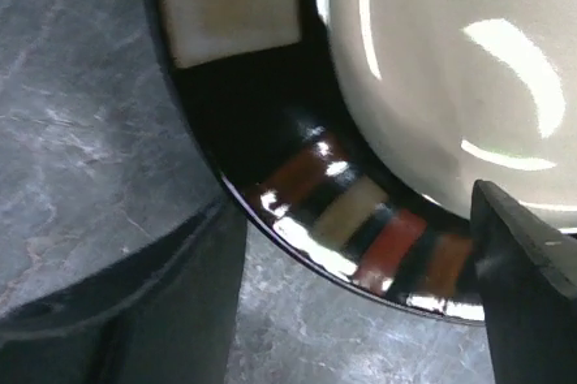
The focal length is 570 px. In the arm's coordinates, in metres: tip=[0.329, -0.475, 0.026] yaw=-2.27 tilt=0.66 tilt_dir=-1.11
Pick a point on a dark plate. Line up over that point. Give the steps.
Dark plate: at (262, 107)
Where the gripper would land: (366, 191)
Offset right in the picture ~ -0.027 m
Offset up in the picture ~ 0.029 m
Picture right, in the arm's axes = (cos(yaw), sin(yaw)) = (cos(-2.27), sin(-2.27)) = (-0.644, -0.765)
Picture up, in the arm's axes = (-sin(yaw), cos(yaw)) = (0.765, -0.644)
Move = offset right * picture right + offset up * picture up = -0.027 * (-0.644, -0.765) + 0.029 * (0.765, -0.644) = (0.040, 0.002) m
Target = tip + move = (0.329, -0.475) + (0.040, 0.002) = (0.369, -0.473) m
Length of the move = sqrt(0.040**2 + 0.002**2) = 0.040 m
Lined up already (within 0.02 m)? 0.040 >= 0.02, so no
